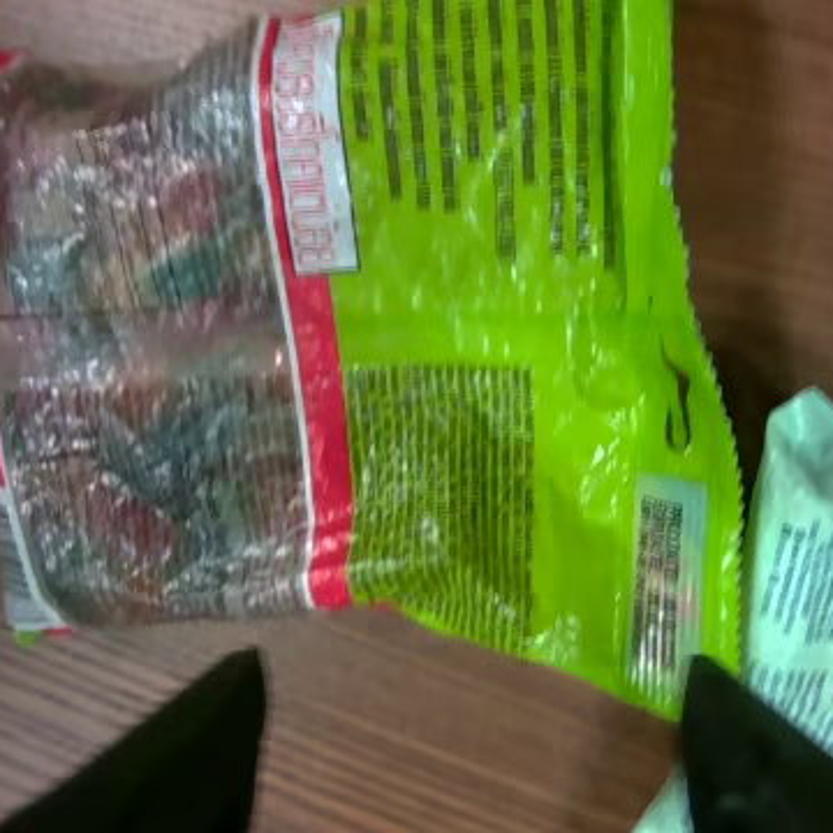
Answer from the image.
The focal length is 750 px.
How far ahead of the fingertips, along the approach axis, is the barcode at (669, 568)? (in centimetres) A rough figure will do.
4 cm.

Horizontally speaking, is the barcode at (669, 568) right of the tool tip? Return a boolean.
True

